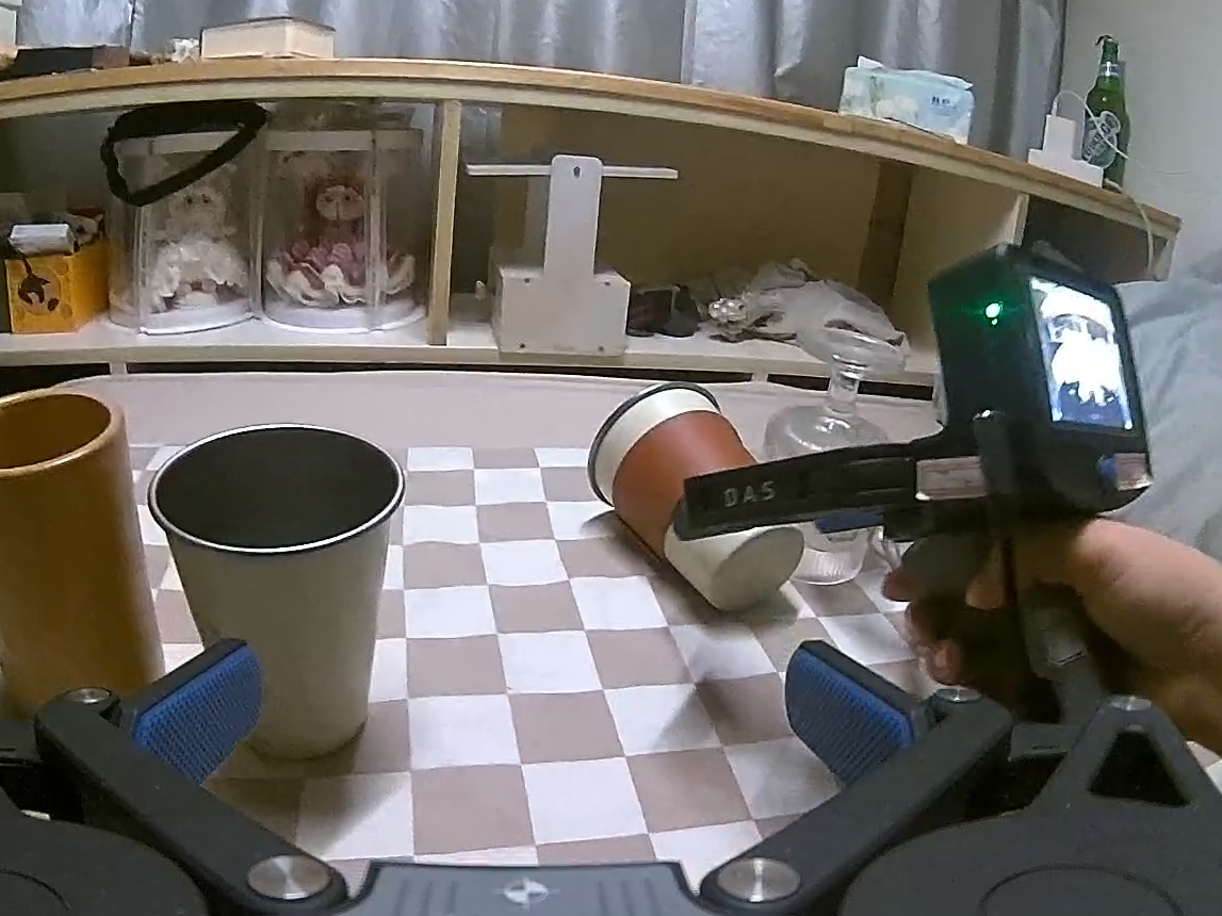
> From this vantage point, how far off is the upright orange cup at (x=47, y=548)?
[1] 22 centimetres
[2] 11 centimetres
1
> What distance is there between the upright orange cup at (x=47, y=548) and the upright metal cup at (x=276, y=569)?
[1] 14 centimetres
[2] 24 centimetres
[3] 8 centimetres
3
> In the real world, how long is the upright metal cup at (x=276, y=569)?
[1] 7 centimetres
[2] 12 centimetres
2
